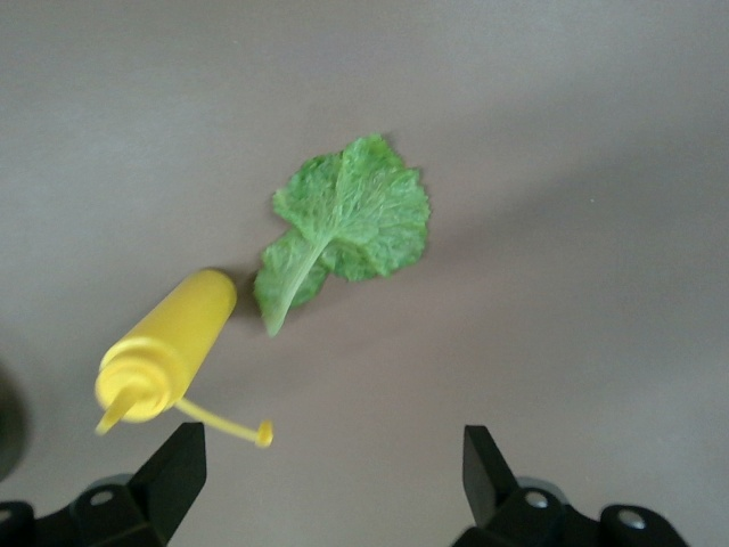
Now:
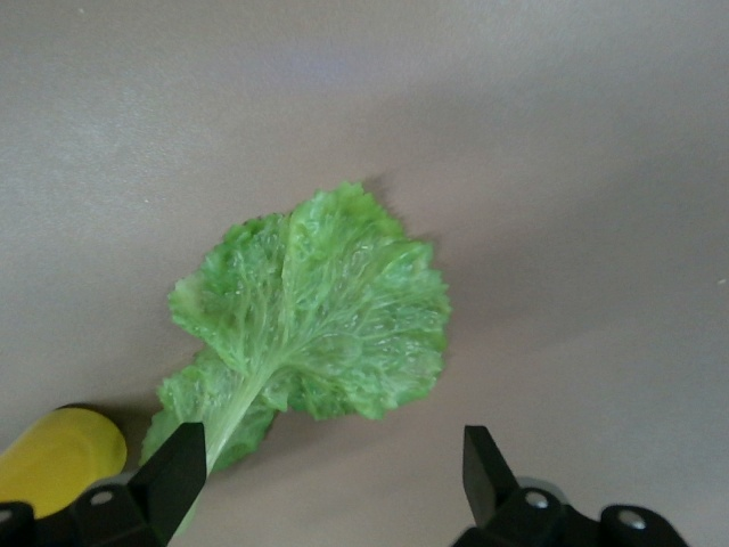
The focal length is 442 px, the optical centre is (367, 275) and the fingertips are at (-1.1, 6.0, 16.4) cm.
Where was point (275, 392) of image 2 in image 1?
[328, 256]
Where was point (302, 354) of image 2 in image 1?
[345, 231]
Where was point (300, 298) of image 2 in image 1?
[346, 197]
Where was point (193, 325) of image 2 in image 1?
[285, 213]
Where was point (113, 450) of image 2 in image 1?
[229, 297]
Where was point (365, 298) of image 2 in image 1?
[380, 201]
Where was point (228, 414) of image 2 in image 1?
[303, 266]
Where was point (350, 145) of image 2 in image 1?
[373, 114]
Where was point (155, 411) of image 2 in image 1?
[257, 270]
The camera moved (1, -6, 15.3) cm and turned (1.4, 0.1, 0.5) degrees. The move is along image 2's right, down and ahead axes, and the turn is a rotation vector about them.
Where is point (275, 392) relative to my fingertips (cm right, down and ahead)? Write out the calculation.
Match in image 1: (328, 256)
Lens distortion: small
Corrected for the turn = (328, 256) rotated by (-1.4, -0.1, -0.5) degrees = (327, 267)
Disparity in y = 267 − 392 = -125 px
Pixels from centre = 267 − 275 = -8 px
Depth = (focal length × move down − pixels from centre × move ahead) / disparity = (442 × (-6) − (-8) × 15.3) / (-125) = (-2652 − (-122.4)) / (-125) = -2529.6 / (-125) = 20.2 cm
Right of the camera = (x − centre x) × depth / focal length = (275 − 367) × 20.2 / 442 = -4.2 cm
Down from the camera = (y − centre y) × depth / focal length = (392 − 275) × 20.2 / 442 = 5.3 cm
From the fingertips = (right, down, depth) − fingertips = (-4.2, 5.3, 20.2) − (-1.1, 6.0, 16.4) = (-3.1, -0.7, 3.8) cm
Is that point where the fingertips would close? no
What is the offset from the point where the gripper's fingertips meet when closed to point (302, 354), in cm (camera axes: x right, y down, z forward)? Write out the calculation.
Match in image 1: (345, 231)
Lens distortion: small
Corrected for the turn = (345, 231) rotated by (-1.4, -0.1, -0.5) degrees = (344, 242)
Disparity in y = 242 − 354 = -112 px
Pixels from centre = 242 − 275 = -33 px
Depth = (focal length × move down − pixels from centre × move ahead) / disparity = (442 × (-6) − (-33) × 15.3) / (-112) = (-2652 − (-504.9)) / (-112) = -2147.1 / (-112) = 19.2 cm
Right of the camera = (x − centre x) × depth / focal length = (302 − 367) × 19.2 / 442 = -2.8 cm
Down from the camera = (y − centre y) × depth / focal length = (354 − 275) × 19.2 / 442 = 3.4 cm
From the fingertips = (right, down, depth) − fingertips = (-2.8, 3.4, 19.2) − (-1.1, 6.0, 16.4) = (-1.7, -2.6, 2.8) cm
Is that point where the fingertips would close? no
